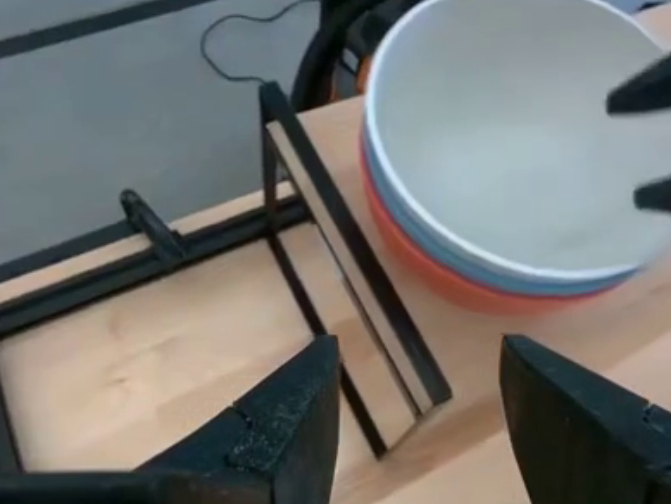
### Which is farther away in this picture, the spot at (95, 88) or the spot at (466, 176)?
spot at (95, 88)

### Tell me how far into the scene the spot at (232, 116) sits, measured from the camera. Report lengths in cm. Round it. Leave out the unit.
157

### What's the distance to the spot at (401, 468) from the camera position? Report lengths in cm. Round it. Leave out the unit.
40

